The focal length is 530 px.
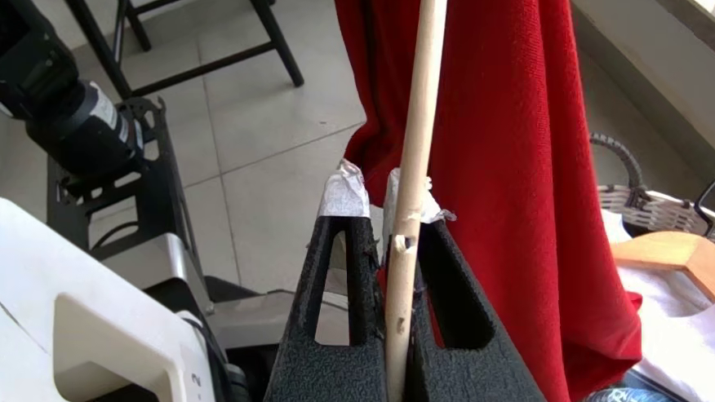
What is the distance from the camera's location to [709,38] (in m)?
0.804

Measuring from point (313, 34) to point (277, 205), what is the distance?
1.787ft

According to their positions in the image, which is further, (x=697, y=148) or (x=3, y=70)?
(x=697, y=148)

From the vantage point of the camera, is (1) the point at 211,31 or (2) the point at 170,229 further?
(1) the point at 211,31

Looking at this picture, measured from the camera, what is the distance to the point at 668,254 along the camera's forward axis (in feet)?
1.764

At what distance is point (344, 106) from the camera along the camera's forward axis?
4.037 feet

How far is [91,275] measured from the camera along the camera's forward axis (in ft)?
1.035

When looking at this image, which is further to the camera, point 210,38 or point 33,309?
point 210,38

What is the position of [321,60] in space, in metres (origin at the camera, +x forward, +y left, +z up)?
(1.339, 0.090, 0.356)

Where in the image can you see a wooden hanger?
(679,255)

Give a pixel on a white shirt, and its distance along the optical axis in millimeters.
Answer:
(703,382), 456 millimeters

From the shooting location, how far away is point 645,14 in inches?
36.71

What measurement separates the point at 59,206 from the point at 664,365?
2.021 ft

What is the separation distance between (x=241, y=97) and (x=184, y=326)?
984 mm

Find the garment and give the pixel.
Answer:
[516, 113]

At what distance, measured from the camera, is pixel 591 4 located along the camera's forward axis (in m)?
1.096

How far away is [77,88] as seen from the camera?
1.702ft

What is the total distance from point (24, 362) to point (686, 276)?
1.820ft

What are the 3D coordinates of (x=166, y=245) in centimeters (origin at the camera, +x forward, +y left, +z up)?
(49.3, 18.0, -4.2)

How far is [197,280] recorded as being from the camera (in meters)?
0.498
